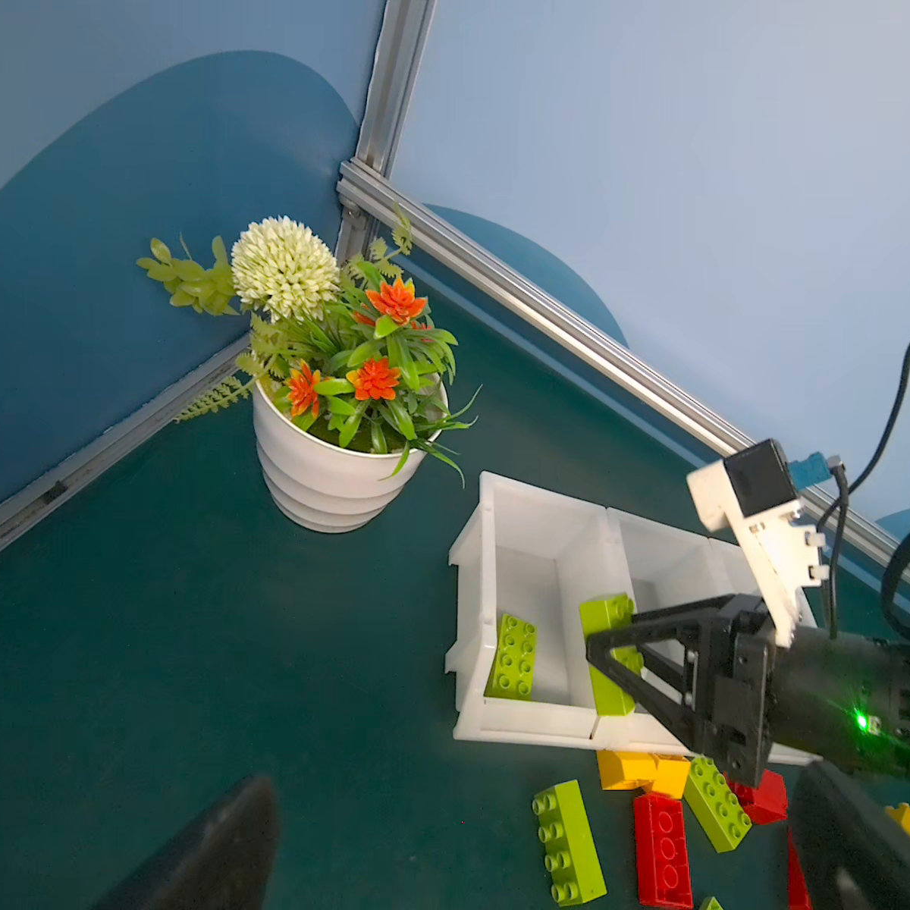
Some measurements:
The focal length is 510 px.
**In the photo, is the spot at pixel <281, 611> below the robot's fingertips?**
no

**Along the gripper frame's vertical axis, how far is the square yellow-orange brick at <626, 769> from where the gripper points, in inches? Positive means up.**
-9.7

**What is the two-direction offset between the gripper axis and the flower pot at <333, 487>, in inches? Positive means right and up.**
[-4.9, -2.4]

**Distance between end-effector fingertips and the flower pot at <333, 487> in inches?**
11.3

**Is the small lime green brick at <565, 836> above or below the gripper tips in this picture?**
below

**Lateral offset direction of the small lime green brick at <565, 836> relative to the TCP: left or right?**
right

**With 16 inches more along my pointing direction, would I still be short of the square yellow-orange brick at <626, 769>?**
no

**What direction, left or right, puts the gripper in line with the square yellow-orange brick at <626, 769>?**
right

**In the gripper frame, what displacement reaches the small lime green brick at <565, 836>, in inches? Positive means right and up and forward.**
[1.1, -9.6, 5.7]

